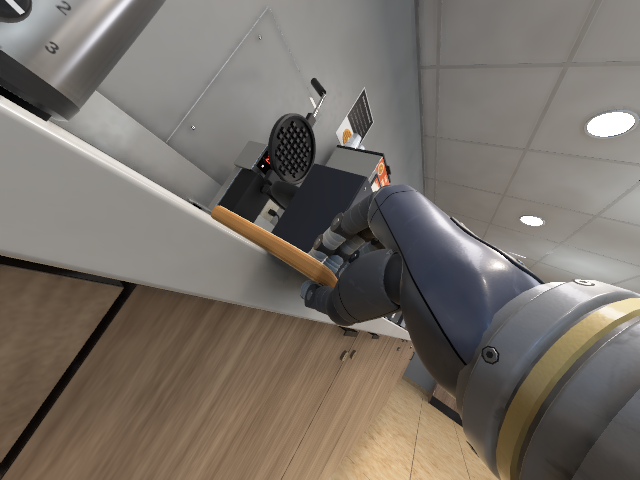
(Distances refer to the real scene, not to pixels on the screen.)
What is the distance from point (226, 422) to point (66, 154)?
27.8cm

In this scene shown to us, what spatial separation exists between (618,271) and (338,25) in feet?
11.062

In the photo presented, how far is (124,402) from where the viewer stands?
14.7cm

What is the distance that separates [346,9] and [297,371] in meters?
1.265

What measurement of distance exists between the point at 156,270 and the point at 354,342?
0.500 m

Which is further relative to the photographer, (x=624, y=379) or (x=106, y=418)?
(x=106, y=418)

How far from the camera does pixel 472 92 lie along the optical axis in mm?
1535

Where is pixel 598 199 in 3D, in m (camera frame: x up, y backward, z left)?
(0.299, -1.740, -2.057)

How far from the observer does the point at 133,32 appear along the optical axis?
5.75 inches

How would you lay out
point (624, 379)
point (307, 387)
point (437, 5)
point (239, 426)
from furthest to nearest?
point (437, 5), point (307, 387), point (239, 426), point (624, 379)

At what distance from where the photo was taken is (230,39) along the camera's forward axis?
2.169 feet

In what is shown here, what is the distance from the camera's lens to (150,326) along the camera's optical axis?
0.466 feet

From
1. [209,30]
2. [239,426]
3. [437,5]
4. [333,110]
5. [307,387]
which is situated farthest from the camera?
[437,5]

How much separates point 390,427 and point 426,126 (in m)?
2.877

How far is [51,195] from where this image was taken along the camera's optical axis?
7.2 centimetres

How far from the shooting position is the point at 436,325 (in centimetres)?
7.0

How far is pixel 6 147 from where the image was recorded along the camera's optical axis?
6.3 cm

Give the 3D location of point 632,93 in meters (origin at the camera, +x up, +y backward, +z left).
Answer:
(0.714, -1.148, -1.523)

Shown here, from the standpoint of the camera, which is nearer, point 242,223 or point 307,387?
point 242,223

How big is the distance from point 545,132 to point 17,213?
2.224 meters

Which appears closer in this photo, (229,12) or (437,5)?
(229,12)

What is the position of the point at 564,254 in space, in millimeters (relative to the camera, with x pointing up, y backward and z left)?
(-155, -2512, -2607)

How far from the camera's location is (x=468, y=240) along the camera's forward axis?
0.084 metres
